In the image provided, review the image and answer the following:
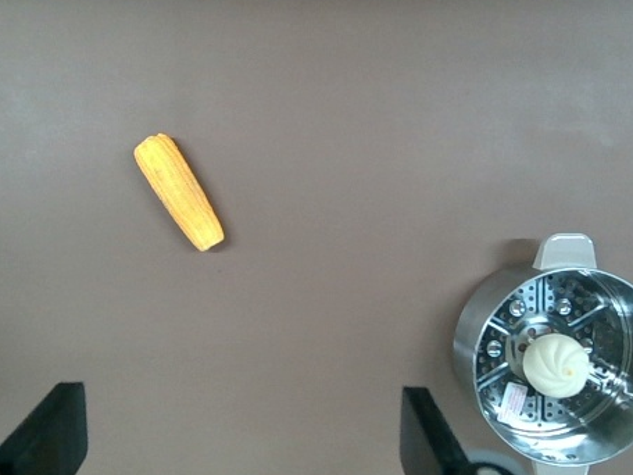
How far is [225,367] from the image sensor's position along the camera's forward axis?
709 millimetres

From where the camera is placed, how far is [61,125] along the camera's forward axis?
0.661 meters

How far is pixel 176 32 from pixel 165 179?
7.56 inches

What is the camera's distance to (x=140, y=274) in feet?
2.259

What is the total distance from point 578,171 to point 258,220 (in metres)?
0.419

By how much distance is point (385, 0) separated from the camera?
0.671 metres

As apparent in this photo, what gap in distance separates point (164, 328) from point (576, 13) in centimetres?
67.0

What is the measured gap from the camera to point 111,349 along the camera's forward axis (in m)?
0.696

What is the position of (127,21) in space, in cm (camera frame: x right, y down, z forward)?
(-24.1, -27.5, 65.2)

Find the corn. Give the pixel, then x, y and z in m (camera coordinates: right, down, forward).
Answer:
(179, 190), at (-0.166, -0.057, 0.641)

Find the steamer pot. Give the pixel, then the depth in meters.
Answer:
(630, 379), 0.707 meters

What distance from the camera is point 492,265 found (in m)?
0.717

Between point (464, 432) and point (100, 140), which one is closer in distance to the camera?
point (100, 140)

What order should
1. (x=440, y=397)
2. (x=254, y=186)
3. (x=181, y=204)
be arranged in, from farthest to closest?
(x=440, y=397), (x=254, y=186), (x=181, y=204)

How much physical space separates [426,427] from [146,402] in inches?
25.74

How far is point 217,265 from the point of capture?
0.694 m

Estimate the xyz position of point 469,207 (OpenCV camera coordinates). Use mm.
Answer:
(198, -40, 707)

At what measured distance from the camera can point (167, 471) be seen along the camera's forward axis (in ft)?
2.358

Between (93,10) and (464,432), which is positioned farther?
(464,432)
